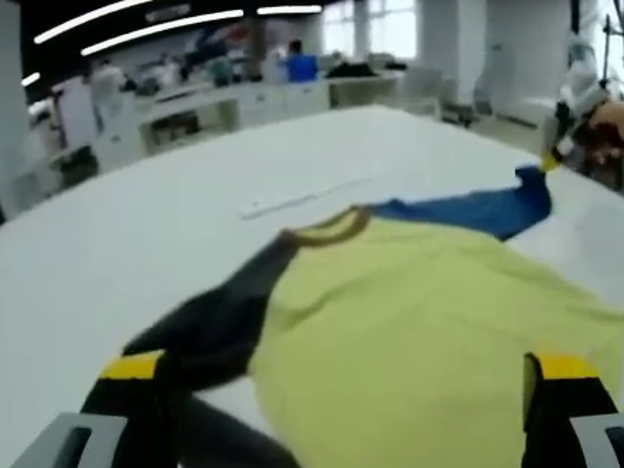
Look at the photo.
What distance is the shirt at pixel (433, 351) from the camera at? 23.9 cm
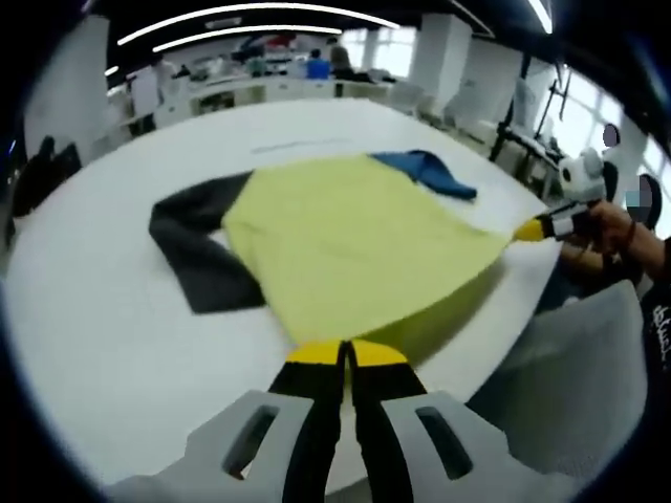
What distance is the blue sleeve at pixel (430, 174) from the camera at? 43.9 cm
